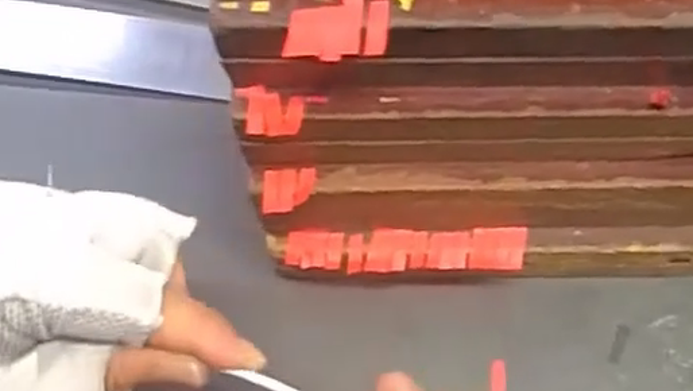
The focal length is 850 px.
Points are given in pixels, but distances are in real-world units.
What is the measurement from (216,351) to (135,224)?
4.2cm

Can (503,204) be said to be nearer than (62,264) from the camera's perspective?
No

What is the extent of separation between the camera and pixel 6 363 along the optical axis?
0.221 metres

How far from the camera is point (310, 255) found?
328 mm

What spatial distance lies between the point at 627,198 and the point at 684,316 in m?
0.074

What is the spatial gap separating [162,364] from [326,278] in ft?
0.433

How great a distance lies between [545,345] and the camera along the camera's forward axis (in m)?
0.344

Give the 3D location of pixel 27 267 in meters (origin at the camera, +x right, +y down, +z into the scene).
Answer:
(-0.080, 0.018, 0.215)

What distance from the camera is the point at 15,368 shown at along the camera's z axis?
222mm

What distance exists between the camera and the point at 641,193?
0.972 feet

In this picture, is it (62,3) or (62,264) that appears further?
(62,3)

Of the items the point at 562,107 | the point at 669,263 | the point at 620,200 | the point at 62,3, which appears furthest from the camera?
the point at 62,3

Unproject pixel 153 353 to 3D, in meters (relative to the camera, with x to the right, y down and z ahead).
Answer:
(-0.053, 0.043, 0.234)

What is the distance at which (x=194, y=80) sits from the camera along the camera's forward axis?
0.395 m

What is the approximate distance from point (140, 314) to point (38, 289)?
0.084 ft

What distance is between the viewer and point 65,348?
0.229 meters

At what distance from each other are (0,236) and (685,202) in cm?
22.4

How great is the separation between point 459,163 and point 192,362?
11.7cm

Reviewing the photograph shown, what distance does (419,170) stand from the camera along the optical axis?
11.74 inches

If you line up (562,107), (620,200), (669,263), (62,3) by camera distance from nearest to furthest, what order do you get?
1. (562,107)
2. (620,200)
3. (669,263)
4. (62,3)

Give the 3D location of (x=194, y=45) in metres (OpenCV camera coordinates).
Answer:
(-0.072, -0.072, 0.408)

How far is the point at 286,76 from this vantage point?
0.266m
